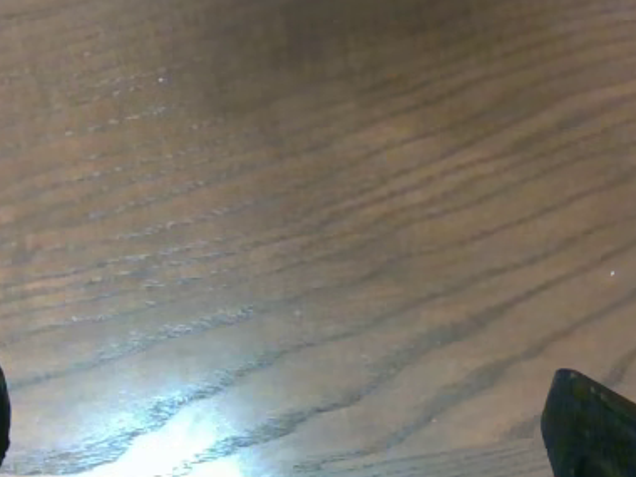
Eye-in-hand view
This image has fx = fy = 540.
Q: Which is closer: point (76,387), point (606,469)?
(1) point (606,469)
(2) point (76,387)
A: 1
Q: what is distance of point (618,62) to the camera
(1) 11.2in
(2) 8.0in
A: 2
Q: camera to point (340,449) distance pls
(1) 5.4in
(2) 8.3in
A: 2
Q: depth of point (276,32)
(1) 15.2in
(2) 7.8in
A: 2
